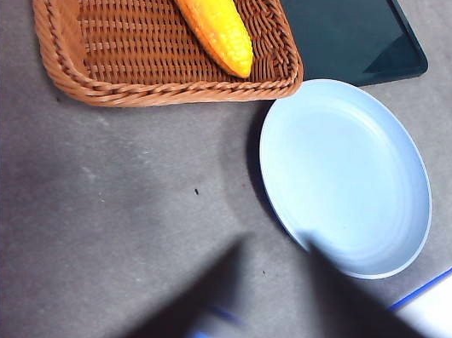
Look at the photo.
Tapping the plate at (343, 176) on its right edge sends it which way, away from the centre or toward the centre of the image?
1) toward the centre
2) away from the centre
1
Suppose the lens faces south horizontally: is the plate at (343, 176) more to the west or east of the image centre?
1) west
2) east
1
To come at the corn from its side facing away from the gripper, should you approach it from its right or left, in the camera's view?
1) right
2) left
2
If the corn were moved to the opposite side of the gripper, would it then be to the right of the gripper from the camera's view?
1) yes
2) no
1
